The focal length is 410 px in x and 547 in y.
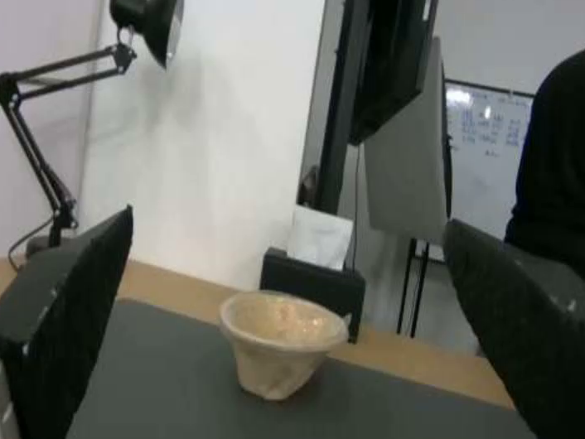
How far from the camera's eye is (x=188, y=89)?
36.89 inches

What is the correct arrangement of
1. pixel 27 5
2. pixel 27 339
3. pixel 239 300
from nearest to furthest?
pixel 27 339 < pixel 239 300 < pixel 27 5

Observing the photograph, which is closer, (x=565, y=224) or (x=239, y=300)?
(x=239, y=300)

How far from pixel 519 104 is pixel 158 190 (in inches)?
103.85

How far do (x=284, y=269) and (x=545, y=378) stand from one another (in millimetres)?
679

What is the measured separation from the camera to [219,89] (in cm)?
93.6

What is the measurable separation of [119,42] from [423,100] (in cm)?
142.1

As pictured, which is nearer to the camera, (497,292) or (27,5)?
(497,292)

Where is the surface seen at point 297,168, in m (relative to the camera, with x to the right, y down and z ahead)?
(0.008, -0.088, 0.938)

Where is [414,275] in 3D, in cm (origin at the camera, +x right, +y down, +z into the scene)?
(87.8, 30.6, 300.2)

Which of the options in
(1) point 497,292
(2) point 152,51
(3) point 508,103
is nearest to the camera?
(1) point 497,292

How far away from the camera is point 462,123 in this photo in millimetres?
2830

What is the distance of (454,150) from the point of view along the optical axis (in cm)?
283.9

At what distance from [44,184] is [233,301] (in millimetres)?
491

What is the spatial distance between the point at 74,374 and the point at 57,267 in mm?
20

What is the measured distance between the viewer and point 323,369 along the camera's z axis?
1.976 feet

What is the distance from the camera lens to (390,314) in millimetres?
3144

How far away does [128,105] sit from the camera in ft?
3.082

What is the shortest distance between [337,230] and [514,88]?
2652 millimetres

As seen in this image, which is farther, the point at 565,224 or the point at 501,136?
the point at 501,136

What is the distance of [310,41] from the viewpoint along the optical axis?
92.9 centimetres

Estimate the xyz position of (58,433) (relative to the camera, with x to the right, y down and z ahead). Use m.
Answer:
(-0.052, 0.035, 0.083)

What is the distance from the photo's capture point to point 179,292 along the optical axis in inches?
31.00
